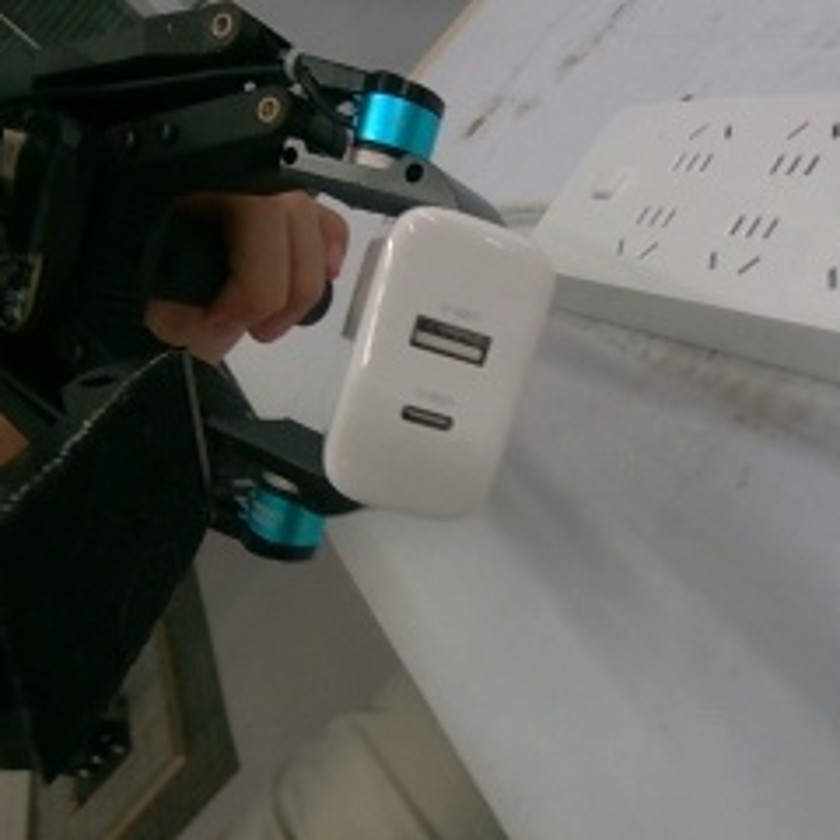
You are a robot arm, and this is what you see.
Q1. Set the gripper width for the small white adapter @ [453, 302]: how wide is it? A rough figure will do. Reply in plain English.
A1. The width of the small white adapter @ [453, 302] is 3 centimeters.

Q2. how far is the power strip @ [810, 232] from the small white adapter @ [453, 302] in real life
A rough figure will do. Reply in plain English.
A2. Taking depth into account, the small white adapter @ [453, 302] and the power strip @ [810, 232] are 15 centimeters apart.

Q3. Find the depth of the small white adapter @ [453, 302]. A rough figure will do. Reply in plain English.
A3. The small white adapter @ [453, 302] lies at roughly 12 centimeters from the camera.

Q4. In this picture, how far from the camera is the power strip @ [810, 232]? A rough figure will do. Reply in plain English.
A4. Judging by eye, the power strip @ [810, 232] is 22 centimeters from the camera.

